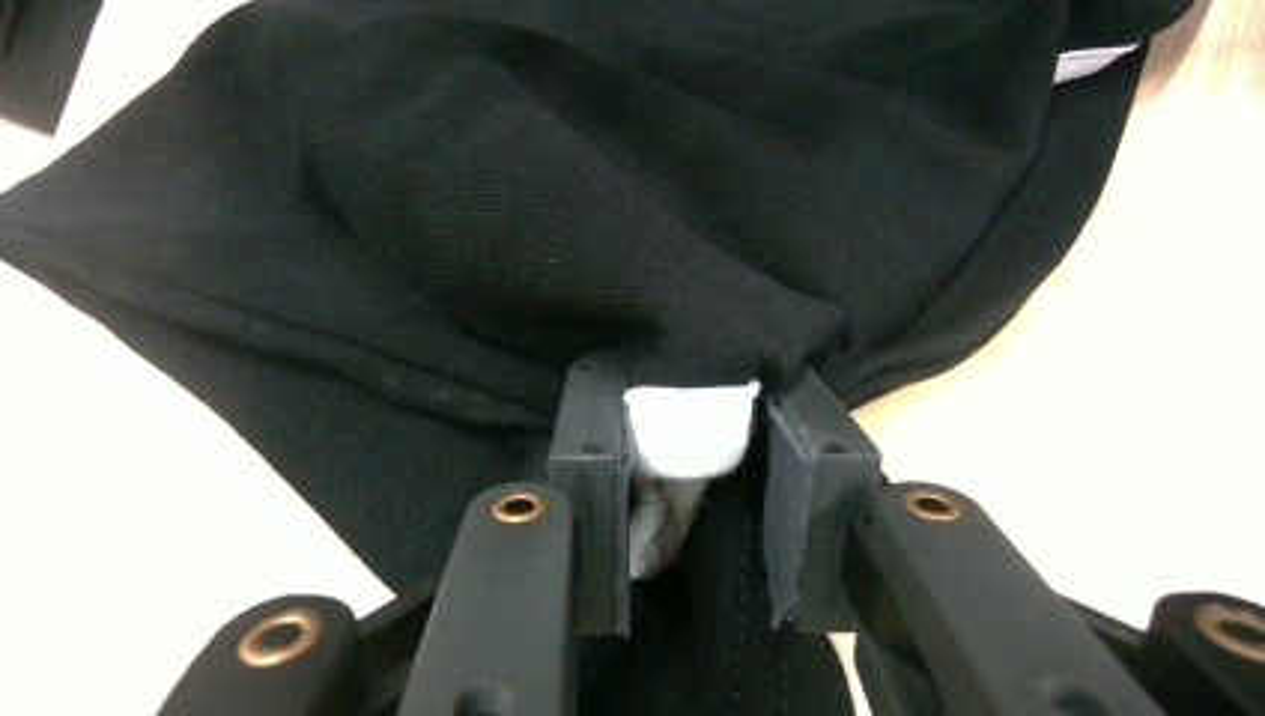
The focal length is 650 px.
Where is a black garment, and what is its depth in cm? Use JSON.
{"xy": [434, 195], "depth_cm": 10.8}
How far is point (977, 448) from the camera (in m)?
0.12
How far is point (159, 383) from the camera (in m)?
0.12
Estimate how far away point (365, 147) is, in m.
0.12
